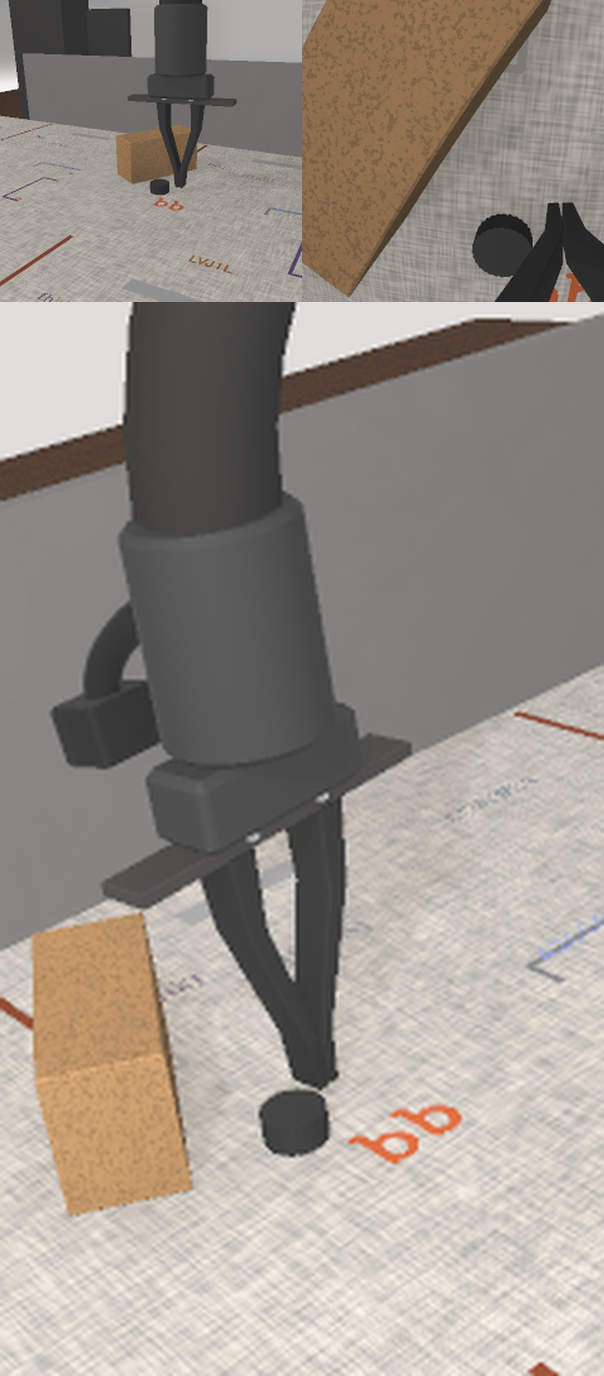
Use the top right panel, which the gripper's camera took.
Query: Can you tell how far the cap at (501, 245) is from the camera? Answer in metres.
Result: 0.13 metres
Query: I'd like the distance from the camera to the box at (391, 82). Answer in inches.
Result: 3 inches
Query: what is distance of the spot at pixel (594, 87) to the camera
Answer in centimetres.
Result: 12 centimetres
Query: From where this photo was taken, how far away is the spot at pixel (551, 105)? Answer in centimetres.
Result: 13 centimetres
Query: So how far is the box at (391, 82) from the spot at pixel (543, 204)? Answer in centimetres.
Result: 9 centimetres
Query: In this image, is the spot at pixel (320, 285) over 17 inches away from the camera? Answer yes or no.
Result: no
